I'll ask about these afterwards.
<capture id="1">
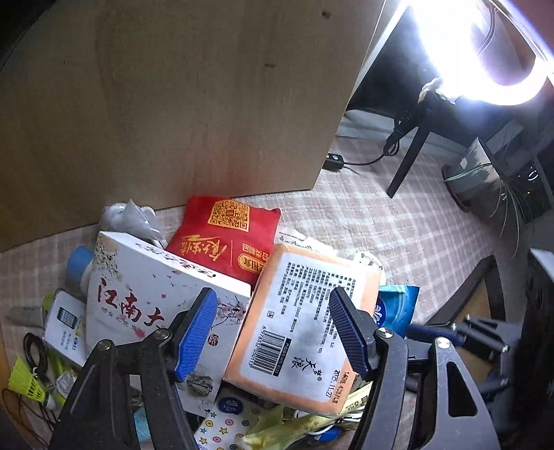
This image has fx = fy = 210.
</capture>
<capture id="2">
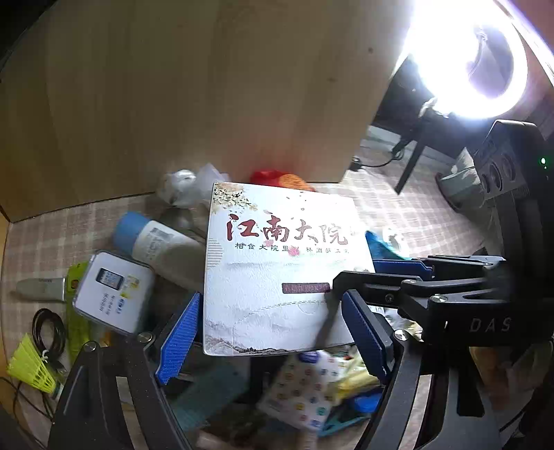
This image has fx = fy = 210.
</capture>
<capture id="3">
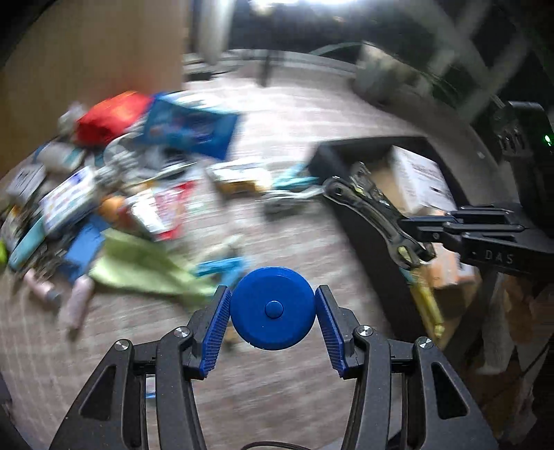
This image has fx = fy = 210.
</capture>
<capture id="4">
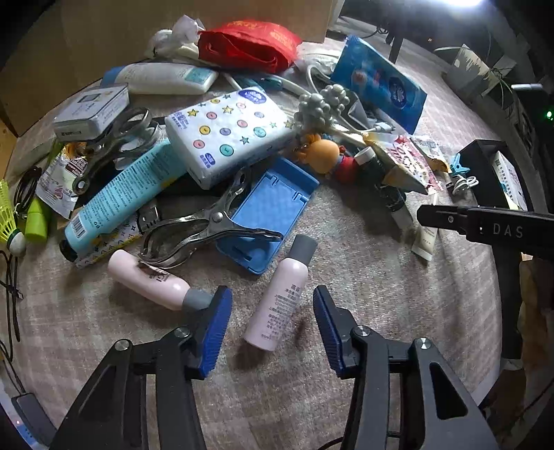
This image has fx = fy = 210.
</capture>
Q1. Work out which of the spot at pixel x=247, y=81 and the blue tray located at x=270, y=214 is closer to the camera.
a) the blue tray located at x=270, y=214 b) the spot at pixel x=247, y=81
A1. a) the blue tray located at x=270, y=214

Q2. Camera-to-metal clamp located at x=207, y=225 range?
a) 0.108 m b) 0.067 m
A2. a) 0.108 m

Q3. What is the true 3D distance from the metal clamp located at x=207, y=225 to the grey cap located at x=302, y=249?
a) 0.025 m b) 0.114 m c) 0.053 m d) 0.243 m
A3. c) 0.053 m

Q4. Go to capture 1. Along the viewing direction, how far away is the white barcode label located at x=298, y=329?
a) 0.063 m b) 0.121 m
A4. b) 0.121 m

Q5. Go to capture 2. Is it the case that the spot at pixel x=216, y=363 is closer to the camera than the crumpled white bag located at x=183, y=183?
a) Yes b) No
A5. a) Yes

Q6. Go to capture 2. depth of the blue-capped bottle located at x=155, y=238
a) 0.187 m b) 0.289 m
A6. a) 0.187 m

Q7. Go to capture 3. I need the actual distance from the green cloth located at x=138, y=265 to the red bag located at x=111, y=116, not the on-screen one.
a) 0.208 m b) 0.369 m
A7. a) 0.208 m

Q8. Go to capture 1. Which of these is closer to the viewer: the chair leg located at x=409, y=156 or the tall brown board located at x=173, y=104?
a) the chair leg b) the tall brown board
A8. b) the tall brown board

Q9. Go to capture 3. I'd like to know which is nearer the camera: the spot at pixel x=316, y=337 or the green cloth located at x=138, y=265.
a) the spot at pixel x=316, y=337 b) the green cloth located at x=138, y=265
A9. b) the green cloth located at x=138, y=265

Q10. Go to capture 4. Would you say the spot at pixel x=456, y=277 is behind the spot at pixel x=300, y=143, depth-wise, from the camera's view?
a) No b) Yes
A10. b) Yes

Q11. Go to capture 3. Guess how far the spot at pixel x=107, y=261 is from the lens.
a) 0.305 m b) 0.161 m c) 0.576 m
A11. b) 0.161 m

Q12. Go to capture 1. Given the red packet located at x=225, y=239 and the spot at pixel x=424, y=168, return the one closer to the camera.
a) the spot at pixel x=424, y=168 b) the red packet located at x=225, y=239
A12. b) the red packet located at x=225, y=239

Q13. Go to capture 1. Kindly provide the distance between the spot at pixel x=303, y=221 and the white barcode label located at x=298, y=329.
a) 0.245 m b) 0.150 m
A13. b) 0.150 m

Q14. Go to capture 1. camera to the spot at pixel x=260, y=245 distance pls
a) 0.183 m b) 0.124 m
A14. a) 0.183 m

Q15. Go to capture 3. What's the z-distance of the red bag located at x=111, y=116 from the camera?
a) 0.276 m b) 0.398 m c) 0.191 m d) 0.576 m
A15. c) 0.191 m

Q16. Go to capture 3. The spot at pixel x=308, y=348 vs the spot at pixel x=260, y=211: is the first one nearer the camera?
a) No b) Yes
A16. b) Yes

